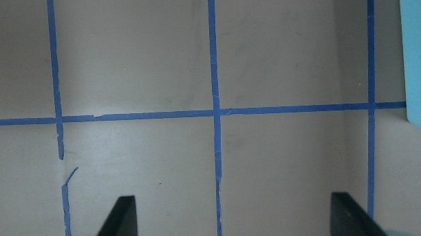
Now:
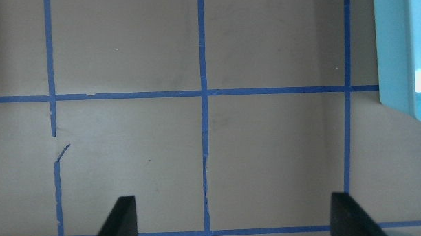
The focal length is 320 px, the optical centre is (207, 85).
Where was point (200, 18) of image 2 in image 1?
[211, 33]
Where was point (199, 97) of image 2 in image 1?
[212, 117]
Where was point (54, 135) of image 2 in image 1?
[62, 158]
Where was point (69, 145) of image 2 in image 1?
[76, 168]
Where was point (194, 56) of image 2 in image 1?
[205, 74]
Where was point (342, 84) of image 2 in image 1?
[366, 101]
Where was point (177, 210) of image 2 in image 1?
[190, 235]
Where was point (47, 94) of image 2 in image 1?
[54, 116]
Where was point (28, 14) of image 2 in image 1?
[32, 33]
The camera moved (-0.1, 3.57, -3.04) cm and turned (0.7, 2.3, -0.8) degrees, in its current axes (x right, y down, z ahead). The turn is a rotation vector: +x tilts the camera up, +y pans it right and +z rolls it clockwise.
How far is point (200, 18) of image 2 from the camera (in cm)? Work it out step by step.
Match in image 1: (211, 33)
Lens distortion: small
With the camera's turn undone = (211, 33) rotated by (-0.7, -2.3, 0.8) degrees = (199, 37)
Disparity in y = 37 - 18 = 19 px
Pixels from centre = 37 - 85 = -48 px
Depth = (focal length × move down - pixels from centre × move ahead) / disparity = (320 × 3.57 - (-48) × (-3.04)) / 19 = (1142.4 - 145.92) / 19 = 996.48 / 19 = 52.4 cm
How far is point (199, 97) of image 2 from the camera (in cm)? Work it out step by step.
Match in image 1: (212, 117)
Lens distortion: small
With the camera's turn undone = (212, 117) rotated by (-0.7, -2.3, 0.8) degrees = (199, 121)
Disparity in y = 121 - 97 = 24 px
Pixels from centre = 121 - 85 = 36 px
Depth = (focal length × move down - pixels from centre × move ahead) / disparity = (320 × 3.57 - 36 × (-3.04)) / 24 = (1142.4 - (-109.44)) / 24 = 1251.84 / 24 = 52.2 cm
